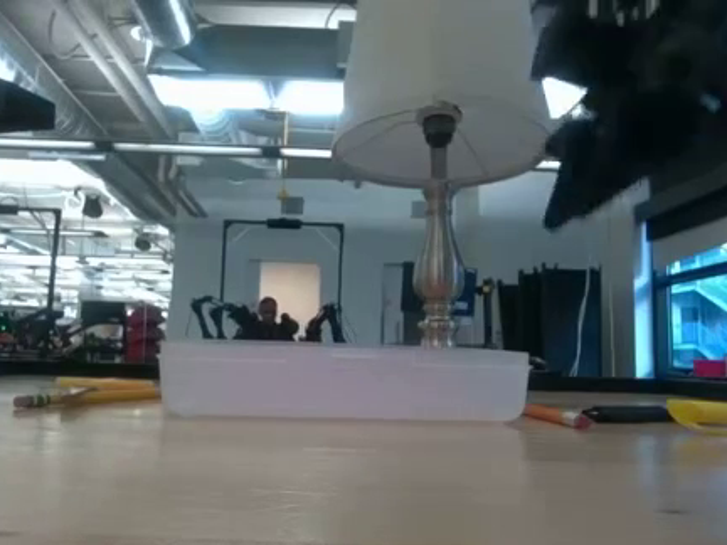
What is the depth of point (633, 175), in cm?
34.5
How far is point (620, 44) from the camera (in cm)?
35.5
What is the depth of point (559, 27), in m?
0.360
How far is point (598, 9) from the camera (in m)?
0.341
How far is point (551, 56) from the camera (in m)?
0.372
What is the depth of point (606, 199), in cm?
35.1
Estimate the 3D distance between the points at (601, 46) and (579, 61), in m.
0.016
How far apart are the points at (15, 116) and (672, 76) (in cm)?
45.0
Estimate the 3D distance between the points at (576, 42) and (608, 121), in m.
0.059
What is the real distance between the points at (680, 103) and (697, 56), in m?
0.039
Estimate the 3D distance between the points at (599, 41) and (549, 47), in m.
0.030
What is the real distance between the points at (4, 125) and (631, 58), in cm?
45.9
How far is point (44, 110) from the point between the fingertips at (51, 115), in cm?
1.4
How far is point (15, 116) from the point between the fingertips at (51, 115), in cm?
3.1
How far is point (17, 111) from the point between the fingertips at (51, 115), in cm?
3.1
